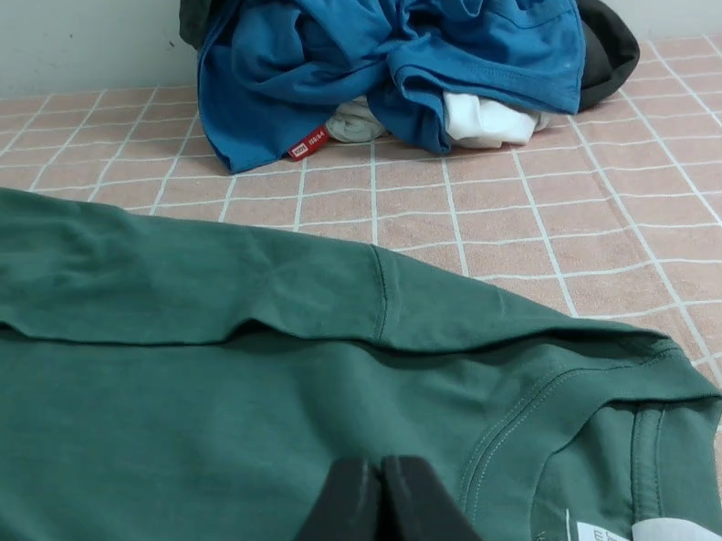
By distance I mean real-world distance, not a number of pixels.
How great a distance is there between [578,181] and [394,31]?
157mm

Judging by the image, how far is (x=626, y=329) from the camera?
1.186ft

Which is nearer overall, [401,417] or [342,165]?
[401,417]

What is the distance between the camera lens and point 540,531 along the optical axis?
290 millimetres

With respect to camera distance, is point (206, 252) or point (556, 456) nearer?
point (556, 456)

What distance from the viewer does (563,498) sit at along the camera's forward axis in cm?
30.1

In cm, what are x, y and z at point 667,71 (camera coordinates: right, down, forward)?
(24.0, -15.6, 66.0)

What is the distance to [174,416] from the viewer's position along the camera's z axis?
14.24 inches

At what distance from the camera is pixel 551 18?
1.844 ft

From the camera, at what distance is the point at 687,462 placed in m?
0.314

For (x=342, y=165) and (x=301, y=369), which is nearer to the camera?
(x=301, y=369)

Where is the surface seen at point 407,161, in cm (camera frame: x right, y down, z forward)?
(3.2, -7.4, 56.8)

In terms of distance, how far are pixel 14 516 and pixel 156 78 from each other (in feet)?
1.724

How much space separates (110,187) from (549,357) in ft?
1.154

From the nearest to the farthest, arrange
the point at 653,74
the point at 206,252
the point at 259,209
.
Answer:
the point at 206,252, the point at 259,209, the point at 653,74

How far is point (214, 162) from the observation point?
59.7cm

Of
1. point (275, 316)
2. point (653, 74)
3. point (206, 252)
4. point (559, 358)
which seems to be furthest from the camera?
point (653, 74)

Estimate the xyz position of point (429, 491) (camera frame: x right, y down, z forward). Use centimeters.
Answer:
(0.8, 2.7, 10.1)

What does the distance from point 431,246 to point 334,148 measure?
16.0 cm

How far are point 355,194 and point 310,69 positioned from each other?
9.1cm

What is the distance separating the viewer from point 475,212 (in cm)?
49.8

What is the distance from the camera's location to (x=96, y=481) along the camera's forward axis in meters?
0.333

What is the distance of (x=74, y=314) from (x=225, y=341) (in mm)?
85
